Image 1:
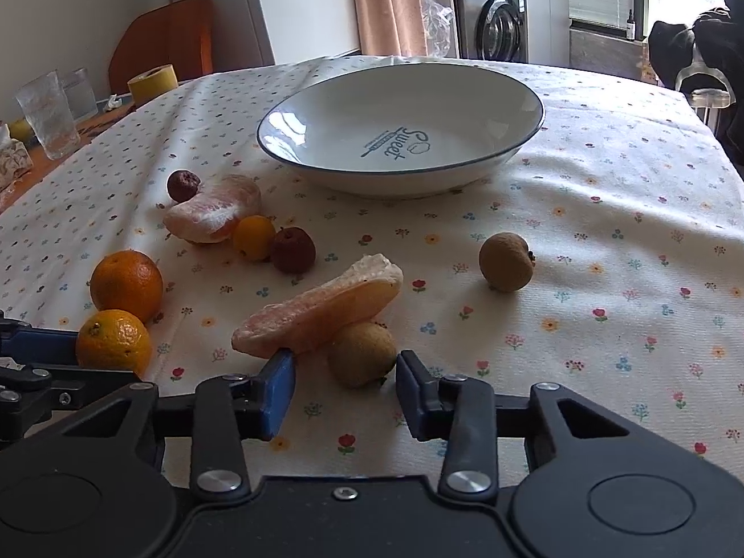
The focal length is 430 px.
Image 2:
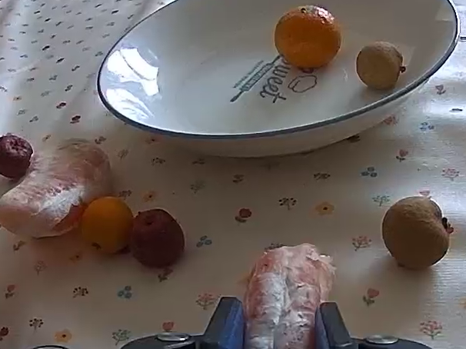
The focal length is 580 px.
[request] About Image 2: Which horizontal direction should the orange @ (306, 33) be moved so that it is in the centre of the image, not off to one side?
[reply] left
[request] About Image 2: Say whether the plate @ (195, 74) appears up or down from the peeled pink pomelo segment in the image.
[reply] up
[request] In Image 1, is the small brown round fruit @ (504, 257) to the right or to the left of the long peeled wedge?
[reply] right
